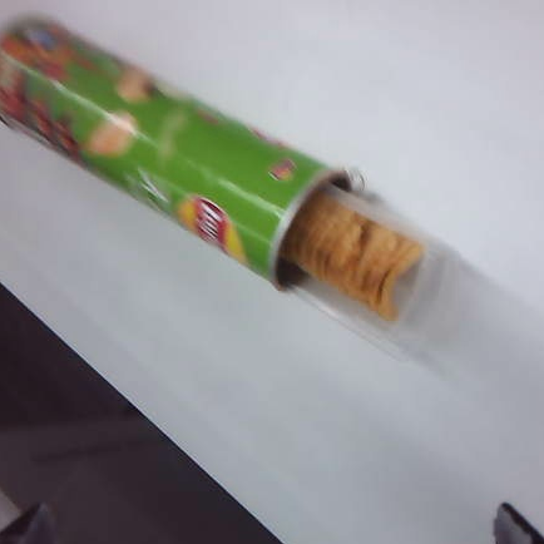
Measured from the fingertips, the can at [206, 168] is 8.3 inches away.
